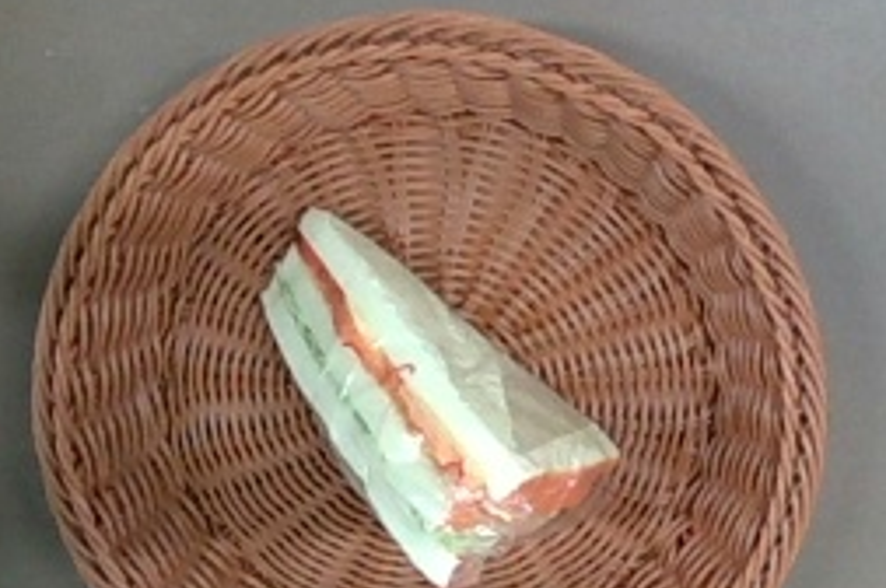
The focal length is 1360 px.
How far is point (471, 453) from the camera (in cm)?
43.4
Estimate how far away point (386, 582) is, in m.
0.555
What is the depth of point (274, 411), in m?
0.542
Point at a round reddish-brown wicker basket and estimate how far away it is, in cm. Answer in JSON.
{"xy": [534, 176], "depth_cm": 52.3}
